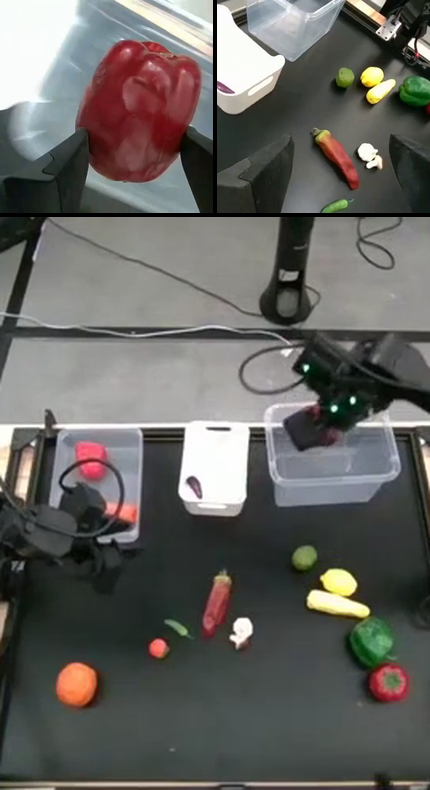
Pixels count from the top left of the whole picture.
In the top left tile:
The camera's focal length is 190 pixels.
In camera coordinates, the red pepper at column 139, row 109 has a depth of 90 millimetres.
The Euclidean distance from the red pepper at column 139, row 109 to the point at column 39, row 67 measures 233 millimetres.
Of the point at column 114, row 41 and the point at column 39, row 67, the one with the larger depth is the point at column 114, row 41.
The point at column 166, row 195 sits 350 millimetres from the camera.
